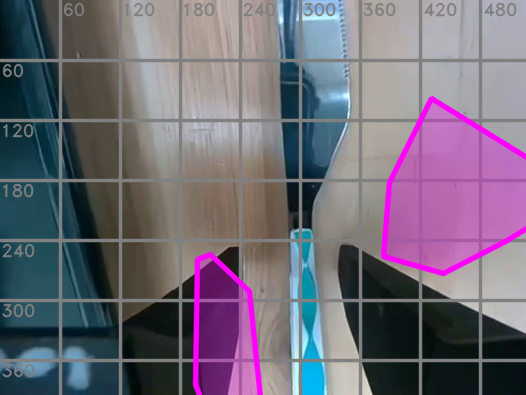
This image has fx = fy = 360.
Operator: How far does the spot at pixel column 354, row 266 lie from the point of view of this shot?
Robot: ~0.091 metres
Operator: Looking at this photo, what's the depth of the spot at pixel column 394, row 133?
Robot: ~0.105 metres
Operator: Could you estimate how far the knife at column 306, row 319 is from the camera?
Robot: ~0.123 metres
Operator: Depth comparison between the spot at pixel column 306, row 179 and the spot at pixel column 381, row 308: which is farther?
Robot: the spot at pixel column 306, row 179
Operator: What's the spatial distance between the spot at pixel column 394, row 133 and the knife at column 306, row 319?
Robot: ~0.068 metres
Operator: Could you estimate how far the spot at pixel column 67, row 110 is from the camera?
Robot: ~0.119 metres
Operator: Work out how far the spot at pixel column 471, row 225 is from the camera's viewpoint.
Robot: ~0.107 metres
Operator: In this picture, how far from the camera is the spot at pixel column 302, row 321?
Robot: ~0.123 metres
